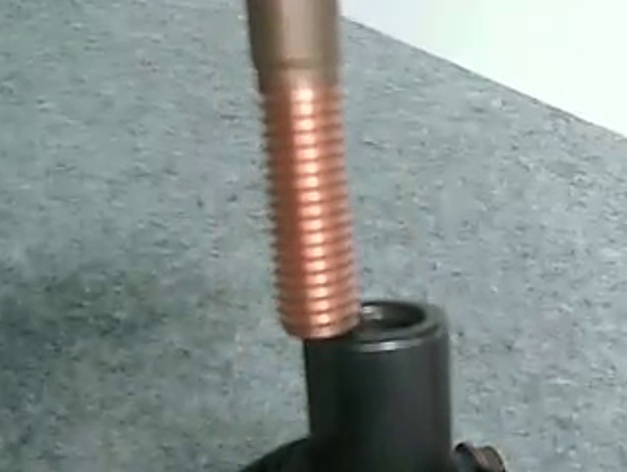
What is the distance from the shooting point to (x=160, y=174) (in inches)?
15.88

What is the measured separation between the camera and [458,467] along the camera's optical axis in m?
0.119

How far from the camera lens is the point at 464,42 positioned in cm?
52.8

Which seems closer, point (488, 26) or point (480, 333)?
point (480, 333)

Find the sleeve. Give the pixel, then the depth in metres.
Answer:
[380, 439], 0.110 metres

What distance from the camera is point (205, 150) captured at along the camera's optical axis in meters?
0.424

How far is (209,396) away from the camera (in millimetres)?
290

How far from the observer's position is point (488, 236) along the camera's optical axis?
38.3 centimetres

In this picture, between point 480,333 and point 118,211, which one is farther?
point 118,211

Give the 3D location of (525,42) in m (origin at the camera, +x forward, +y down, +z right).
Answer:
(0.500, -0.110, 0.120)

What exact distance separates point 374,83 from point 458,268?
175 mm

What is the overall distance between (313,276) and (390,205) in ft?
0.944

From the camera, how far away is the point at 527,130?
0.473m

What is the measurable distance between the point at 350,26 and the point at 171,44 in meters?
0.115

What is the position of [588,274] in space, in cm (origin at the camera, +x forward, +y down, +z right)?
(36.5, 1.6, 11.6)

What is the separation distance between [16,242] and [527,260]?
0.662 ft

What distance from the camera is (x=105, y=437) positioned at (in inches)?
10.72

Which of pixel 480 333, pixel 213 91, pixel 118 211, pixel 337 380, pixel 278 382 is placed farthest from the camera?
pixel 213 91
